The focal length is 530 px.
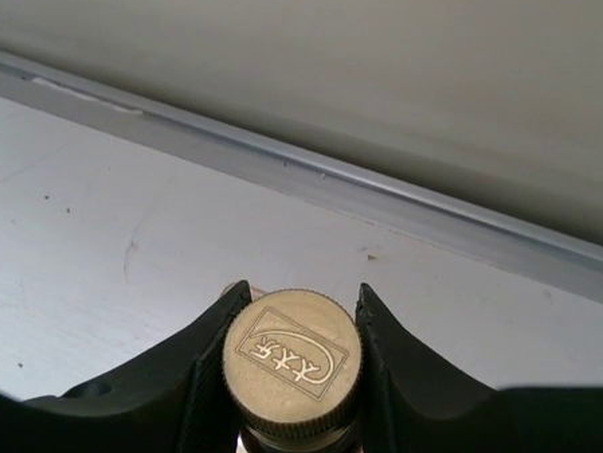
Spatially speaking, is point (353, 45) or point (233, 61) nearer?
point (353, 45)

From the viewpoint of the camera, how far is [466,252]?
0.985ft

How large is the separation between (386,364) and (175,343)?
1.57 inches

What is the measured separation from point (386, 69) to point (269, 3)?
0.245 ft

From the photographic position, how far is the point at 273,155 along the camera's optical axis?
35.9cm

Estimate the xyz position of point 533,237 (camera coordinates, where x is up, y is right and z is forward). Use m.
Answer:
(-0.007, 0.142, 0.313)

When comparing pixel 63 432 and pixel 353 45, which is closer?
pixel 63 432

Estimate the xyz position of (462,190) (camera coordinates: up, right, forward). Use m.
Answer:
(0.024, 0.107, 0.345)

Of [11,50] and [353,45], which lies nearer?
[353,45]

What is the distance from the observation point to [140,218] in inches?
12.14

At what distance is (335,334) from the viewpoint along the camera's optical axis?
104 mm

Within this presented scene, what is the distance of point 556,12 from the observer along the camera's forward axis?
236mm

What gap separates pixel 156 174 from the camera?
1.072 feet

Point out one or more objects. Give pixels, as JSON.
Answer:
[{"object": "small yellow-amber glass bottle", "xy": [294, 364]}]

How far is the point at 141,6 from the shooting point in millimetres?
335

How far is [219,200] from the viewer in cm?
31.4

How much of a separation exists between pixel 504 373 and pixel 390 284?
0.237 feet

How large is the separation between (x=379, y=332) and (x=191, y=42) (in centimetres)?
28.7
